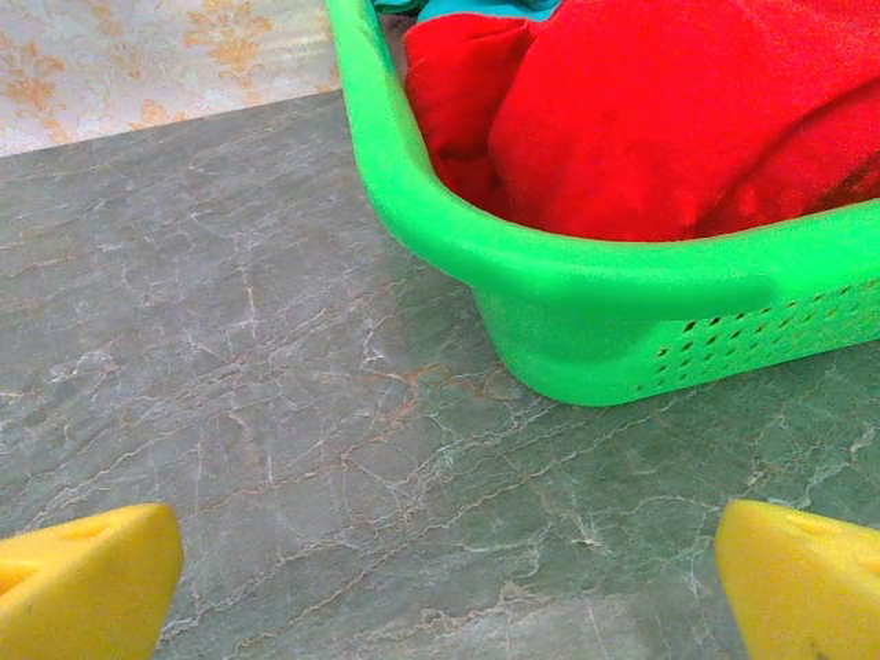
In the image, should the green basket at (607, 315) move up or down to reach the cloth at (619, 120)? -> up
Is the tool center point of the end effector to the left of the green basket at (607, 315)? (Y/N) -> Y
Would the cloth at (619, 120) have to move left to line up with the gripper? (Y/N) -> Y
